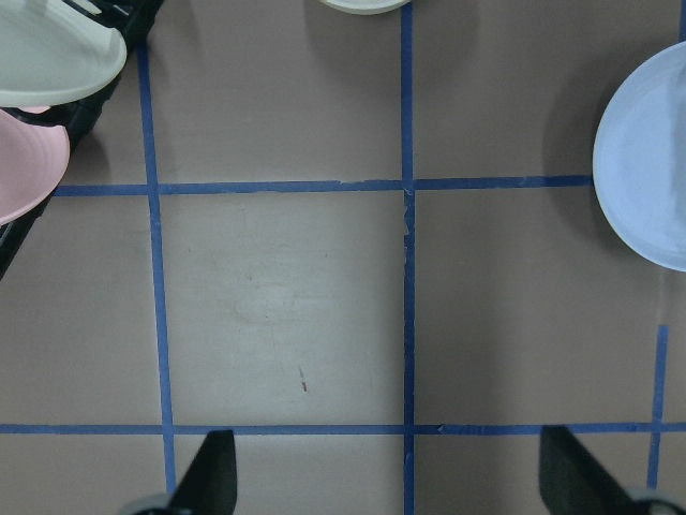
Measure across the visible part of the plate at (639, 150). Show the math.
Physical size ≈ 16.6 cm
Edge pixels: (639, 67), (639, 253)
Apparent size = 253 − 67 = 186 px
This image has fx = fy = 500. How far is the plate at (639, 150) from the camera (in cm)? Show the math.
Distance from the camera = focal length × physical size / apparent size = 500 × 16.6 / 186 = 44.6 cm
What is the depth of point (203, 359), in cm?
48.0
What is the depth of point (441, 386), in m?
0.487
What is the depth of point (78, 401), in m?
0.482
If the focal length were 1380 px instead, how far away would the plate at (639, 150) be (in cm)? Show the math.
Distance from the camera = focal length × physical size / apparent size = 1380 × 16.6 / 186 = 123.2 cm
